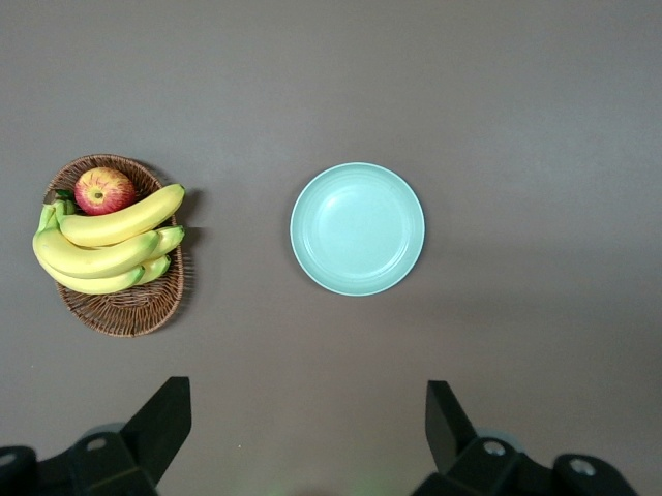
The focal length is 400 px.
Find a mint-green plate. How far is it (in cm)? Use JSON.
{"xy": [357, 224], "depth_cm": 61.3}
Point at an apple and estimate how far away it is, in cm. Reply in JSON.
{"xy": [101, 190], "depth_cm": 55.0}
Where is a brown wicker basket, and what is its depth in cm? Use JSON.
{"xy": [131, 312], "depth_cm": 63.8}
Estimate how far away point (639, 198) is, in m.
0.599
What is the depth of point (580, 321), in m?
0.630
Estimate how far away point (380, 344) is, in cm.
64.6
